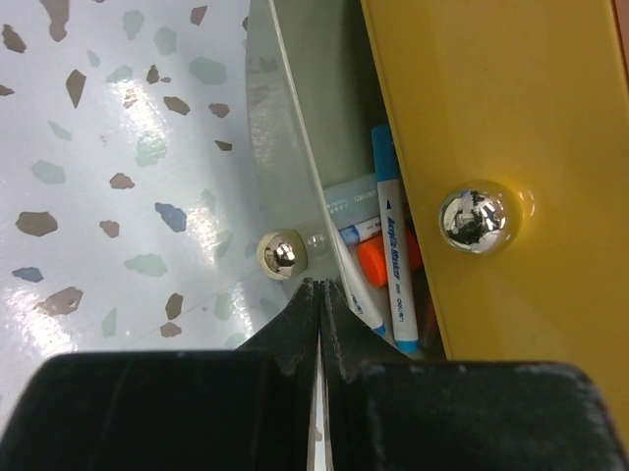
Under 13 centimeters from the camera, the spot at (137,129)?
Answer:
no
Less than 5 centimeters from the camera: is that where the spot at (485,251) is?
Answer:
no
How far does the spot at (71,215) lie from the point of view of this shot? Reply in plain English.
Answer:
Maybe 18.7 centimeters.
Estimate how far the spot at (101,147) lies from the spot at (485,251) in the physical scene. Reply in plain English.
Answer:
Roughly 18.6 centimeters in a straight line.
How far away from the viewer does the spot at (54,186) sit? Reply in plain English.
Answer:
About 18.5 centimeters.
